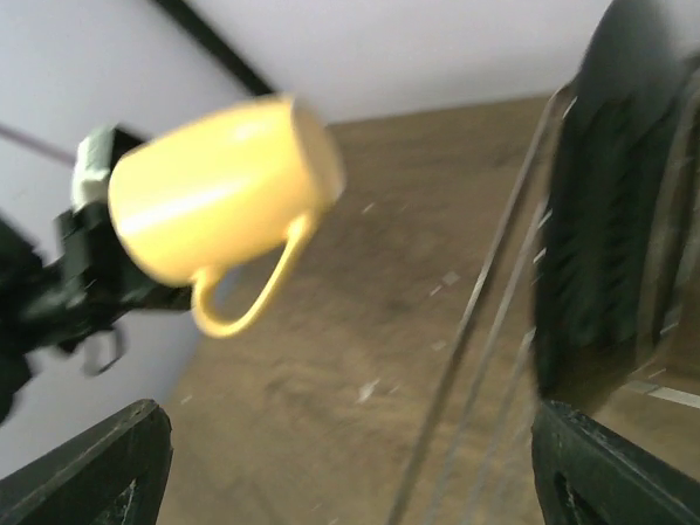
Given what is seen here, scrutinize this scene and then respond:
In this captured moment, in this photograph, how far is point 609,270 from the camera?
7.20 inches

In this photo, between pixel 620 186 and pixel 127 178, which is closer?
pixel 620 186

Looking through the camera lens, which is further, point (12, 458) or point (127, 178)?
point (12, 458)

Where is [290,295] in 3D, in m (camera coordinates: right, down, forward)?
(-0.079, 0.044, 0.611)

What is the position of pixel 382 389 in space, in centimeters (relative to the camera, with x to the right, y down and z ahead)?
(3.1, 12.3, 43.9)

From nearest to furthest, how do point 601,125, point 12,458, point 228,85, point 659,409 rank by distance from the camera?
point 601,125 < point 659,409 < point 12,458 < point 228,85

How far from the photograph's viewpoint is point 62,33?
588mm

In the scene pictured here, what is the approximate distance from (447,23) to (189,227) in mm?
395

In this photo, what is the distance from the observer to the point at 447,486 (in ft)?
1.156

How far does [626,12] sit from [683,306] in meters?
0.221

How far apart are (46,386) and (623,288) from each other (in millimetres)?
718

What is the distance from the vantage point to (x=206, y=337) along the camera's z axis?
0.694 m

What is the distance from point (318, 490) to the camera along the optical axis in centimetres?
42.5

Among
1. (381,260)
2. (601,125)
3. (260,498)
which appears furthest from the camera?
(381,260)

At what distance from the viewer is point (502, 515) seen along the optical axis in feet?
1.046

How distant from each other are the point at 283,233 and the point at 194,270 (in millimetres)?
54

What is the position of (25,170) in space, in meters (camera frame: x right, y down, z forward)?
(-0.422, -0.120, 0.583)

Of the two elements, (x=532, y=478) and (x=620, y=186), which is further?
(x=532, y=478)

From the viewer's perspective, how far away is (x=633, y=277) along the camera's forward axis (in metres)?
0.196

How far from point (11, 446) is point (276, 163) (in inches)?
25.99

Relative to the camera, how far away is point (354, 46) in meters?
0.583

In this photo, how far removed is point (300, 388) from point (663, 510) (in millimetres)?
476

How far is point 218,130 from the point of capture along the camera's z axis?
8.66 inches
